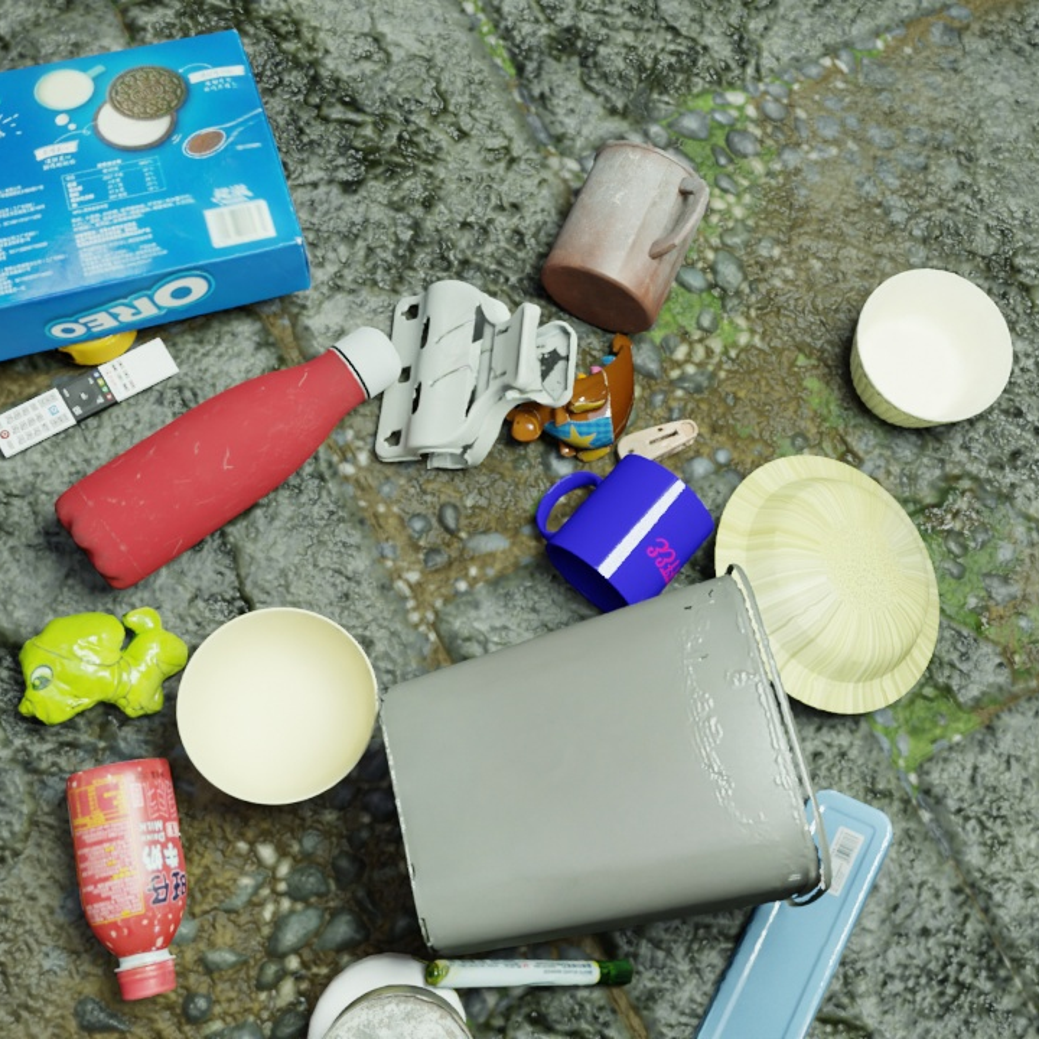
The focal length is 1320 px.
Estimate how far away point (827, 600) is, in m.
0.88
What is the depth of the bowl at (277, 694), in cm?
83.1
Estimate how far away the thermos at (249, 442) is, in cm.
86.8
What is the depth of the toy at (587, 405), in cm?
93.0
